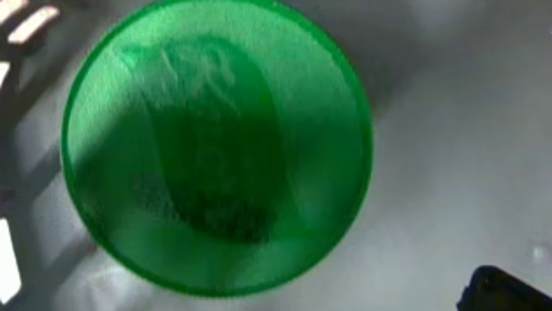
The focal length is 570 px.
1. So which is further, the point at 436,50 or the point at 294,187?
Of the two, the point at 436,50 and the point at 294,187, the farther is the point at 436,50.
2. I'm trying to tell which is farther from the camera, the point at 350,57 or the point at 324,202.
Seen from the camera, of the point at 350,57 and the point at 324,202 the further one is the point at 350,57.
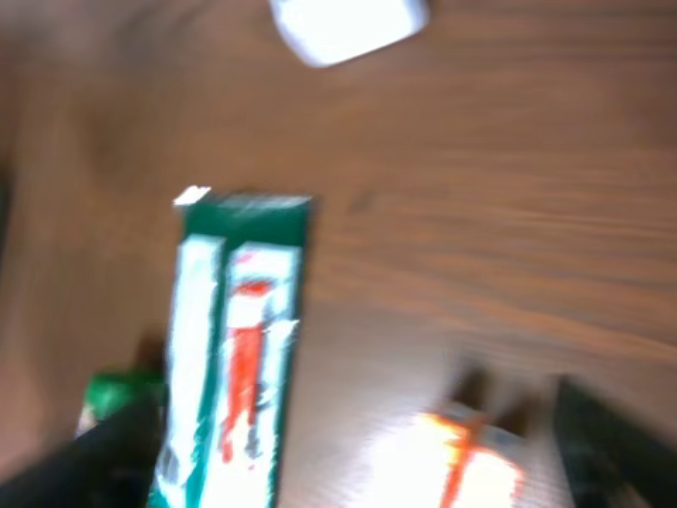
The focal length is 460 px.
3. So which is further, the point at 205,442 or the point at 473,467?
Of the two, the point at 205,442 and the point at 473,467, the farther is the point at 205,442.
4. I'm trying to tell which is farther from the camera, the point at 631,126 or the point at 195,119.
Seen from the camera, of the point at 631,126 and the point at 195,119 the further one is the point at 195,119.
